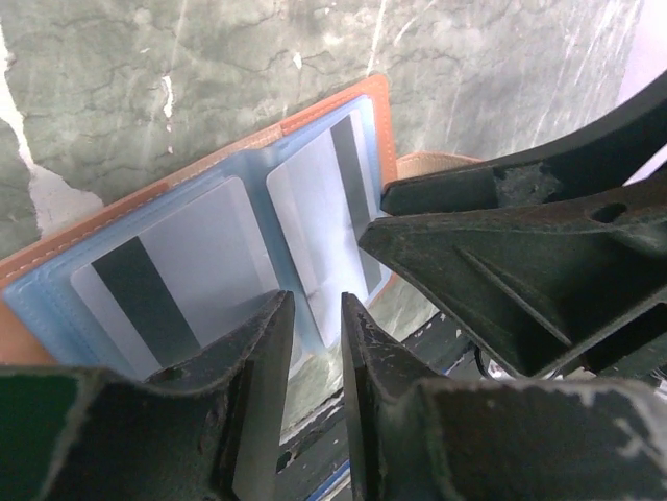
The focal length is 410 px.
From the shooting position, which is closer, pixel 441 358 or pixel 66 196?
pixel 66 196

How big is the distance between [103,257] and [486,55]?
0.729 feet

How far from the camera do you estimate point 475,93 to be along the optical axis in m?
0.233

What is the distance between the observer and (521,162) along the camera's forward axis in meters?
0.160

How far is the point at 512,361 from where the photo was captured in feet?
0.481

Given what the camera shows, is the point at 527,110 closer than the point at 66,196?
No

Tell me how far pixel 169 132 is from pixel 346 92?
7.3cm

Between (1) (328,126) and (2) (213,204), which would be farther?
(1) (328,126)

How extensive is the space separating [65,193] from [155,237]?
24 mm

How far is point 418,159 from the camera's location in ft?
0.662

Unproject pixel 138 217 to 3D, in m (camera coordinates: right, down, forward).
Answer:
(-0.053, -0.010, 0.110)

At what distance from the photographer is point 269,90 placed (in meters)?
0.133

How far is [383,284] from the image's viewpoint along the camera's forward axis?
210 millimetres

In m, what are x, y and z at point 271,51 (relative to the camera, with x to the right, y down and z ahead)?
(-0.019, -0.064, 0.130)

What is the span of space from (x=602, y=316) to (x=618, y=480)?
11.3 cm

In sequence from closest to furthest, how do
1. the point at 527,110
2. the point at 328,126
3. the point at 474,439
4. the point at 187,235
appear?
the point at 474,439, the point at 187,235, the point at 328,126, the point at 527,110

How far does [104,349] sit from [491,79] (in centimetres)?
24.2

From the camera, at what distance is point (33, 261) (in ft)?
0.321

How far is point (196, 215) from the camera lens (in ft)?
0.393

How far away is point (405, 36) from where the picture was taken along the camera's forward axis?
174mm

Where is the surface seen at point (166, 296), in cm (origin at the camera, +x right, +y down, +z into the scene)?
(-4.8, 1.3, 11.7)

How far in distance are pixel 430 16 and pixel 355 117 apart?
6.6cm

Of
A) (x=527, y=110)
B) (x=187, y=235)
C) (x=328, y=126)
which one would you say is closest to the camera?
(x=187, y=235)
